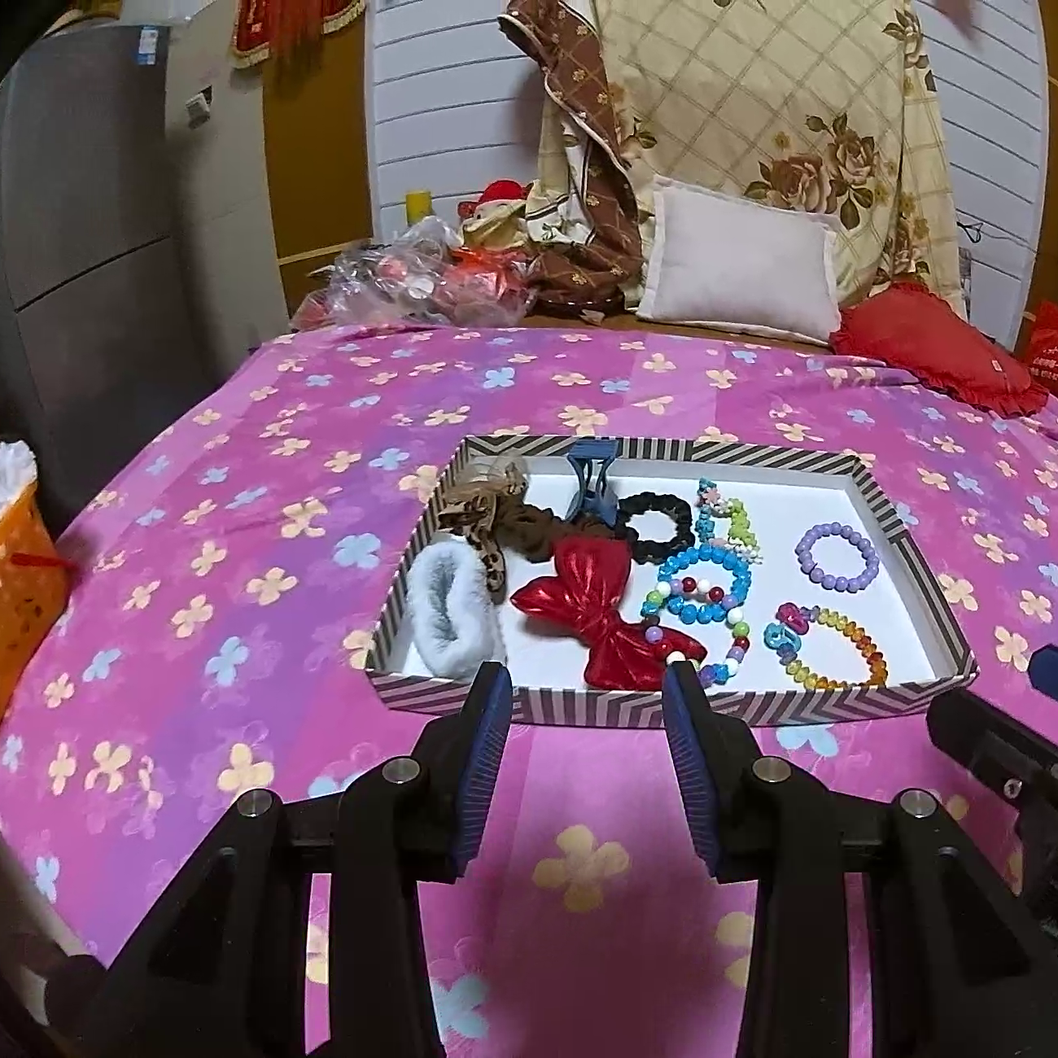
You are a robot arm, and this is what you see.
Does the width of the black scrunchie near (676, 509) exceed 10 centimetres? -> No
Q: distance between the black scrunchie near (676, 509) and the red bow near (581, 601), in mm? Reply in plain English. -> The real-world distance between the black scrunchie near (676, 509) and the red bow near (581, 601) is approximately 114 millimetres.
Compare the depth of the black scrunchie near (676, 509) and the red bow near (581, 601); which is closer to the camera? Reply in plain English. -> Of the black scrunchie near (676, 509) and the red bow near (581, 601), the one in front from the camera's view is the red bow.
